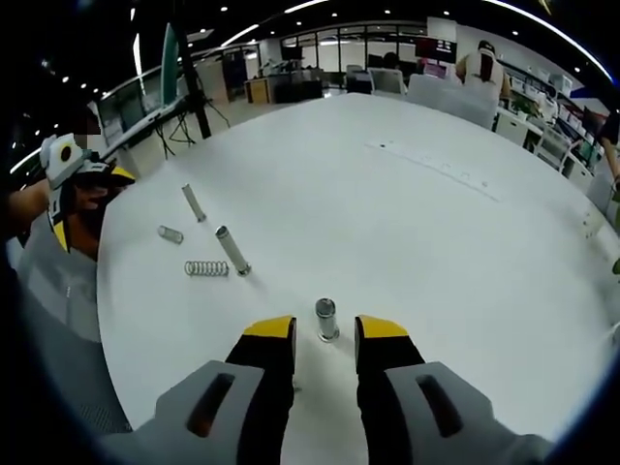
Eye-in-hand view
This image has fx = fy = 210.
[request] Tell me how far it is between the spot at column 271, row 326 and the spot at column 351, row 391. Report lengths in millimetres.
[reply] 85 mm
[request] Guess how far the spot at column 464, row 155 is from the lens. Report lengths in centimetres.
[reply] 36.6 cm
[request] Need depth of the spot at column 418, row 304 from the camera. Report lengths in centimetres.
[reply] 15.7 cm
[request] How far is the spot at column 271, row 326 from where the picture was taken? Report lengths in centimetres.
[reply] 9.4 cm
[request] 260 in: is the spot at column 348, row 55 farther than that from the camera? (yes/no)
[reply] no
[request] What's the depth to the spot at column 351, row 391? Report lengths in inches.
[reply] 4.4 in
